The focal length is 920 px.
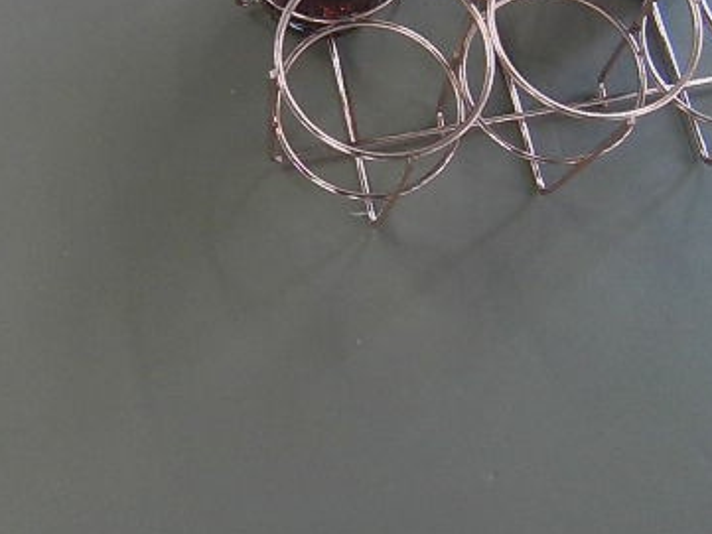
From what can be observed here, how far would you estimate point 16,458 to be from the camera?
42.2 centimetres

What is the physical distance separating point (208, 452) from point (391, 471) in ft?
0.282

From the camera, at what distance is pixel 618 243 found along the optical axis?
472 mm

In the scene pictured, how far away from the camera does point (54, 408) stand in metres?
0.428

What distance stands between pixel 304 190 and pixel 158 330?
0.100 metres

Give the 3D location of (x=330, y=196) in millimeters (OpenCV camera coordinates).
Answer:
(-13, -36, 463)

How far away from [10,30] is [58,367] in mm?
179

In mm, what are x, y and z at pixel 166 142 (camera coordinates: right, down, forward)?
(-96, -63, 460)

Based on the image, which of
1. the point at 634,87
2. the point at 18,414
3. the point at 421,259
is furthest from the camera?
the point at 634,87

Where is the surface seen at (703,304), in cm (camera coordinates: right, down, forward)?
(17.1, 1.8, 47.0)

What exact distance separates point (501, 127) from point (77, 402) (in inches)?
9.97

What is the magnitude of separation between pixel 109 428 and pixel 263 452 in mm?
73

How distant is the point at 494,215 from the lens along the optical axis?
469 mm

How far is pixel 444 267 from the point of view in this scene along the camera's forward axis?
461mm

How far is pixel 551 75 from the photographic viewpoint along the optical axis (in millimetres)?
488

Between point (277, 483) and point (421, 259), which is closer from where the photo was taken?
point (277, 483)

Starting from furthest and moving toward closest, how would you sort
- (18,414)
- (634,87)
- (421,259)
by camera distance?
1. (634,87)
2. (421,259)
3. (18,414)

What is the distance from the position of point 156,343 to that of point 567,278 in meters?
0.204

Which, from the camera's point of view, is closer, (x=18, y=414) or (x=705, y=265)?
(x=18, y=414)

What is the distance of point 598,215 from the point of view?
1.556 feet

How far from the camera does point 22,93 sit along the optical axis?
457mm

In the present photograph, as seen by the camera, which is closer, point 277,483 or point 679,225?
point 277,483

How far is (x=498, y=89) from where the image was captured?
0.484 metres
